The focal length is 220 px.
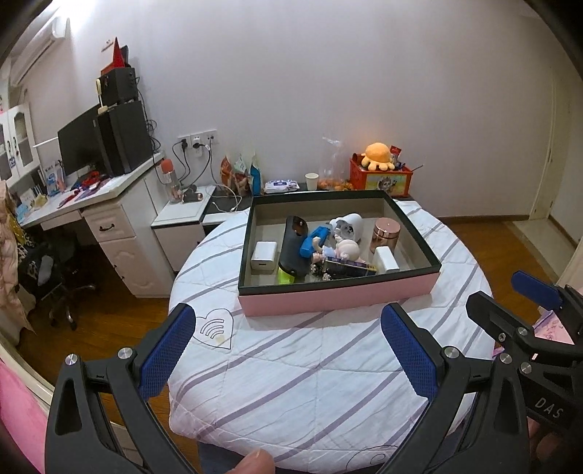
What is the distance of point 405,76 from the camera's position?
0.938 meters

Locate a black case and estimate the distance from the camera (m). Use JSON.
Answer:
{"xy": [292, 248], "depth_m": 0.352}

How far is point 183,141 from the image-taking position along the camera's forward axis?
1.149 m

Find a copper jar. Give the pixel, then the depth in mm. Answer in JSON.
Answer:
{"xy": [387, 235], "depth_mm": 336}

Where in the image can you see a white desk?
(90, 204)

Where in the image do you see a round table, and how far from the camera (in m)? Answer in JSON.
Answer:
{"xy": [328, 367], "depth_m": 0.229}

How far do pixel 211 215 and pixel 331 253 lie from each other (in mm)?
930

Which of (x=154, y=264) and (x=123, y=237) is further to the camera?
(x=154, y=264)

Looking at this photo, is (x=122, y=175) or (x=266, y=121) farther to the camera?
(x=266, y=121)

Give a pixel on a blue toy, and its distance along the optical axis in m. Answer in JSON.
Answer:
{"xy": [312, 241], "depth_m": 0.340}

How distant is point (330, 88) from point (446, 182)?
1113mm

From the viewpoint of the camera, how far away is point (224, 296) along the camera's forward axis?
1.056ft

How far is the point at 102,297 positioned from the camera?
3.969 feet

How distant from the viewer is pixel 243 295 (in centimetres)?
27.1

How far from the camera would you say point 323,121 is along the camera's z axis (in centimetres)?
113.9

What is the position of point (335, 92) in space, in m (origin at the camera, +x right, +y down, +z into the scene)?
(0.273, -0.823, 1.033)

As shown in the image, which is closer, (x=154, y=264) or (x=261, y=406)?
(x=261, y=406)

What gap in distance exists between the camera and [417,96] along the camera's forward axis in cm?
100.7

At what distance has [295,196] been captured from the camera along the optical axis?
44.8 cm

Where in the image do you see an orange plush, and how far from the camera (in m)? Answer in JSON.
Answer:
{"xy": [378, 156], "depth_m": 1.082}

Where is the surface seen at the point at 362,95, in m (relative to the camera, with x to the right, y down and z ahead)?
(0.432, -0.826, 1.037)

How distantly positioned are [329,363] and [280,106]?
122.7 centimetres

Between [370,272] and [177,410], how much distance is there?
12.84 inches
